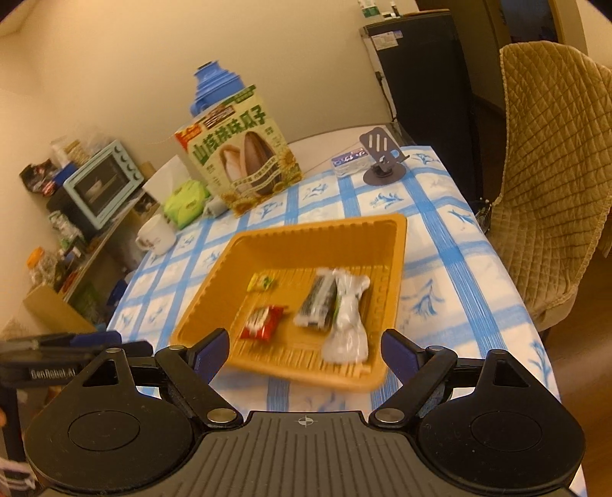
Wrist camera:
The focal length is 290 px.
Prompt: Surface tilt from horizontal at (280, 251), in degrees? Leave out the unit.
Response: 75

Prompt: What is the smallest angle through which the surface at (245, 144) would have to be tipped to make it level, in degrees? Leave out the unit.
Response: 90

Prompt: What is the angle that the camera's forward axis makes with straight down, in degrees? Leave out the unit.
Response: 54

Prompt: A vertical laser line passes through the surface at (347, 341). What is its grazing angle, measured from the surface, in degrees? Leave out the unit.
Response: 82

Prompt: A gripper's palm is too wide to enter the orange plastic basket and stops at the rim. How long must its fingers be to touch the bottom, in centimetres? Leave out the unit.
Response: 6

